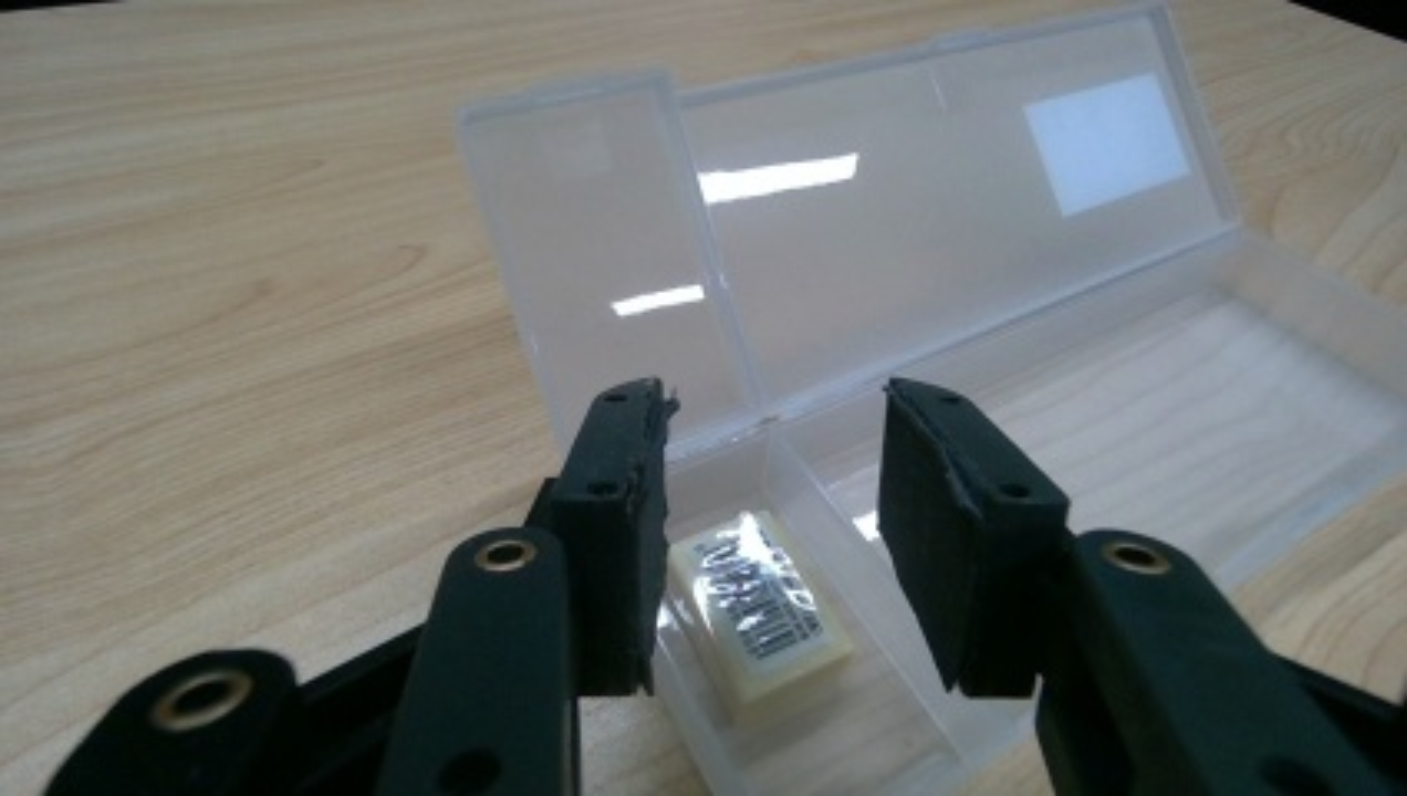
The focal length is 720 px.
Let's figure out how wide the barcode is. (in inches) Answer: 0.6 in
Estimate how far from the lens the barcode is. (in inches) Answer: 5.0 in
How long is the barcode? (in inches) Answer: 0.9 in
